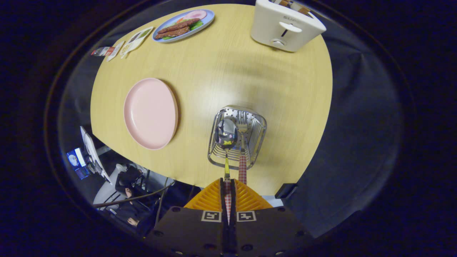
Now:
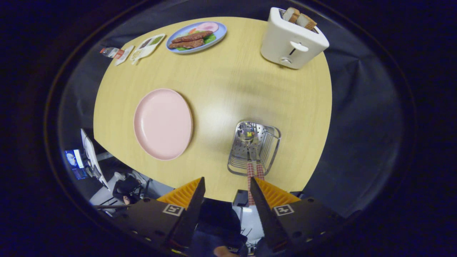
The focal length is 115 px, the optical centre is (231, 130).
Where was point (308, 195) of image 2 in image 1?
[302, 186]
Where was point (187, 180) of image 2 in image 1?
[178, 168]
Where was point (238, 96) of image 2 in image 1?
[225, 79]
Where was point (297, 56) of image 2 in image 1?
[291, 38]
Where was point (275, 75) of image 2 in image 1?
[267, 57]
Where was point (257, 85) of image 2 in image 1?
[247, 68]
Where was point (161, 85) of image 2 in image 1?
[148, 75]
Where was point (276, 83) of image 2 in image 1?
[268, 65]
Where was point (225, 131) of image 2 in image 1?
[212, 117]
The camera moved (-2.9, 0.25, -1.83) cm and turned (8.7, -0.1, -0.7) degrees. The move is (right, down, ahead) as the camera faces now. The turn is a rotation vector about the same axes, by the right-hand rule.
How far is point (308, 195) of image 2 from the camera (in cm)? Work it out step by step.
Same point in image 1: (302, 186)
Lens distortion: too large to triangulate
Depth by eye ≈ 25.9 cm
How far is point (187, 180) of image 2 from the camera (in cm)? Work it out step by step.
Same point in image 1: (178, 168)
Lens distortion: too large to triangulate
Depth by eye ≈ 29.7 cm
